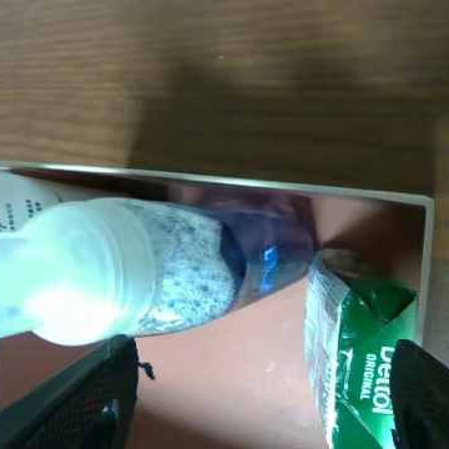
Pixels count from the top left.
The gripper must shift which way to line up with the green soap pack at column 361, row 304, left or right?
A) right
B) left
A
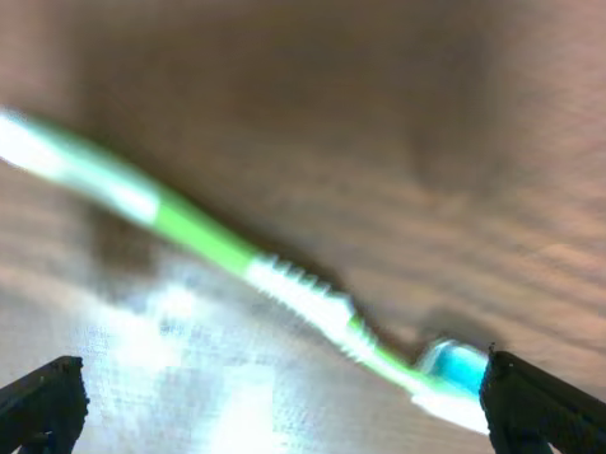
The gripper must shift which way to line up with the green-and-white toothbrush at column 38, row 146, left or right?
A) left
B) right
A
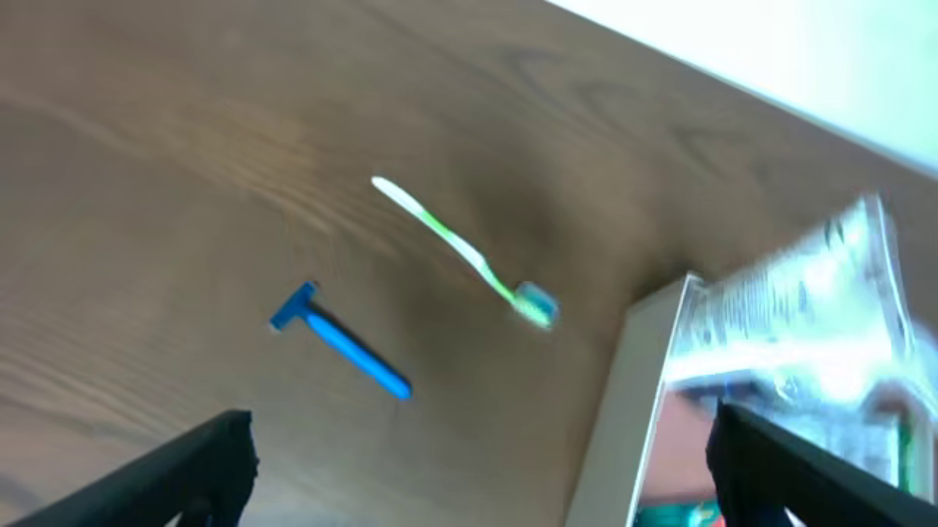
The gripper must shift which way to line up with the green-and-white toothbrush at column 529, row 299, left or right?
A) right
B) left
A
